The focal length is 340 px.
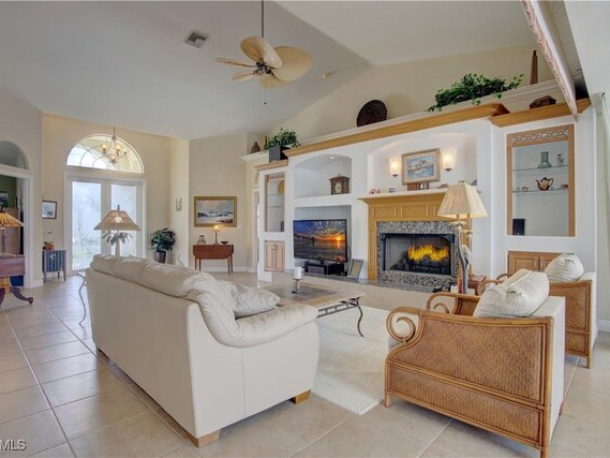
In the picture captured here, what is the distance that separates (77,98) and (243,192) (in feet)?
13.4

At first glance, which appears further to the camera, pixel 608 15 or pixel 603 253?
pixel 603 253

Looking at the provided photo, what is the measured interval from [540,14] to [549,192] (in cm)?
275

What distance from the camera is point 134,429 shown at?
1917 millimetres

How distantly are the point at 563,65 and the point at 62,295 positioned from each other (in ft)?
24.3

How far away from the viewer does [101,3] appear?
4144 mm

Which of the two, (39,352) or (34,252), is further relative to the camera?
(34,252)

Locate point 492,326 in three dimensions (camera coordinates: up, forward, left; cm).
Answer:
(-51, 180, -98)

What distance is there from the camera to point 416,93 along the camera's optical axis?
577 cm

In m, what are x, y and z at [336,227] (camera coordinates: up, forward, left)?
(0.02, 6.24, -0.57)

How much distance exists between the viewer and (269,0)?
168 inches

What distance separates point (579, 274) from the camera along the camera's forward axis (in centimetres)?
311

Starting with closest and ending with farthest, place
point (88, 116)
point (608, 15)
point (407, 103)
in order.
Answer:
point (608, 15) → point (407, 103) → point (88, 116)

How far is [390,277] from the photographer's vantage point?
5484mm

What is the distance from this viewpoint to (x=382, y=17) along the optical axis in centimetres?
436

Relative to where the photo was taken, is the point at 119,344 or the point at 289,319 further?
the point at 119,344

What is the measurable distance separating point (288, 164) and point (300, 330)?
5280 millimetres

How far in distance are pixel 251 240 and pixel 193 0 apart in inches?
224

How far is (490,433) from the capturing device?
1.95 meters

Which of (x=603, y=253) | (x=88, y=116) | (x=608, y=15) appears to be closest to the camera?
(x=608, y=15)

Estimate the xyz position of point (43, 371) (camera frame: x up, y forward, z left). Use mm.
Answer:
(-1164, 2678, 2137)

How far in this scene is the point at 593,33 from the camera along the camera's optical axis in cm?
235

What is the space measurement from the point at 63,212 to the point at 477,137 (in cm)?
883
